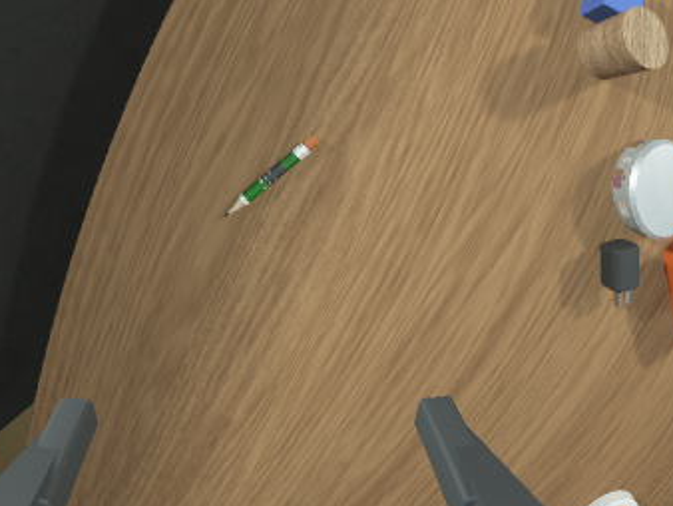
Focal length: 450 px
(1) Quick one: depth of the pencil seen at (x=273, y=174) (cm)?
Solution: Roughly 34.1 cm
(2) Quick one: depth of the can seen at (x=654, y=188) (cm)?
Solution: Roughly 31.0 cm
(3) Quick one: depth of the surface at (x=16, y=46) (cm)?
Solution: Roughly 34.9 cm
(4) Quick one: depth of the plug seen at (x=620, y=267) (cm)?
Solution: Roughly 32.8 cm
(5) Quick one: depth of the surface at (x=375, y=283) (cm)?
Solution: Roughly 36.9 cm
